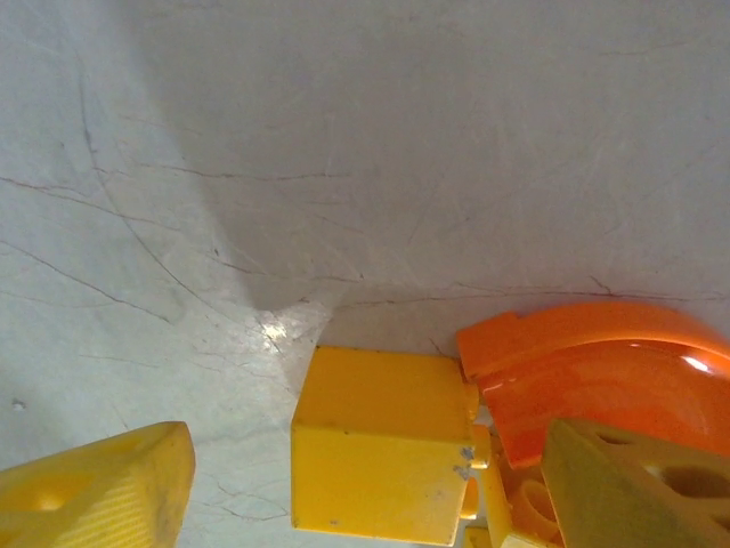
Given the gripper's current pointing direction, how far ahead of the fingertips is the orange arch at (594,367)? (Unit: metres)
Approximately 0.014 metres.

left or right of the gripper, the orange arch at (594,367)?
My answer: right.

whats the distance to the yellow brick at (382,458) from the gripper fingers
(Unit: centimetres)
Close to 0.5 centimetres.

